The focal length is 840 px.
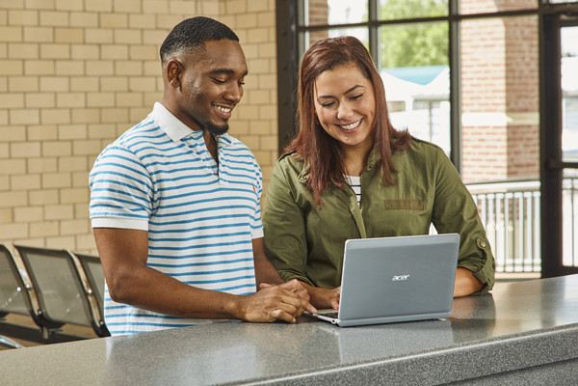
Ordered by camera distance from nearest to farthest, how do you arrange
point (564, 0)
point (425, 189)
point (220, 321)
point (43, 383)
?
point (43, 383) → point (220, 321) → point (425, 189) → point (564, 0)

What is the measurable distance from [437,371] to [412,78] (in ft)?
16.7

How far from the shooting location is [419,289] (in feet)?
6.52

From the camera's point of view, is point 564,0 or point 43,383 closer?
point 43,383

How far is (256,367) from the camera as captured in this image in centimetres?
164

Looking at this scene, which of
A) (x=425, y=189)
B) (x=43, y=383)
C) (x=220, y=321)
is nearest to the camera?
(x=43, y=383)

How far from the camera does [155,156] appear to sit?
6.64 feet

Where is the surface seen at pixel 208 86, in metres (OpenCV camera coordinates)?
(-0.20, -0.27, 2.10)

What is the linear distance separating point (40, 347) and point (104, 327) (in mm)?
2633

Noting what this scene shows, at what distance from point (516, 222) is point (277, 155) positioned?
1971 mm

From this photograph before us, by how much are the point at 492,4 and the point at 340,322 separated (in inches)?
191

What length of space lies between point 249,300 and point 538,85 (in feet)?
15.4

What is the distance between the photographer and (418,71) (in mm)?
6613

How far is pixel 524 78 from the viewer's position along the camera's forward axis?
246 inches

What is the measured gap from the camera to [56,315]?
464 centimetres

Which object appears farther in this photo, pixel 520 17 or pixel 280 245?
pixel 520 17

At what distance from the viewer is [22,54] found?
6.43 m

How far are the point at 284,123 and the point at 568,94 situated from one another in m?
2.20

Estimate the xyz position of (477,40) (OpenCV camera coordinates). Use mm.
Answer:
(1438, -1166, 6383)

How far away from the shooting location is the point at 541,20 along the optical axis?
5.98 m

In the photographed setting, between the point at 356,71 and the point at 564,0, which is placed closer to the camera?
the point at 356,71

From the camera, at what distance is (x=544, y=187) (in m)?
6.04

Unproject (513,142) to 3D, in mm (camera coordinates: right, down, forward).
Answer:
(1708, -384, 6348)
